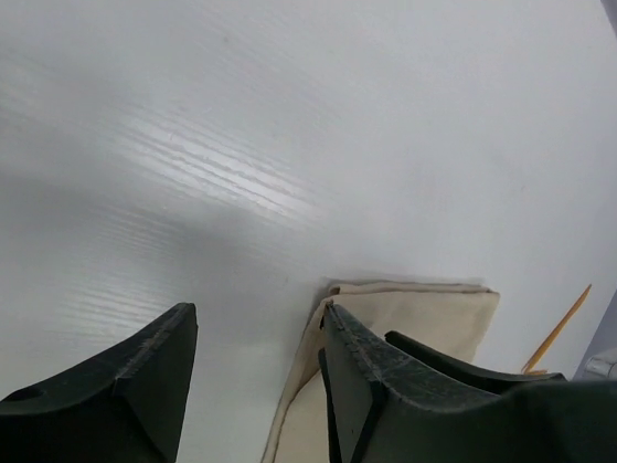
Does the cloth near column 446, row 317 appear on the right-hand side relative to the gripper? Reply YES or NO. YES
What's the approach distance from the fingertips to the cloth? 14.7 cm
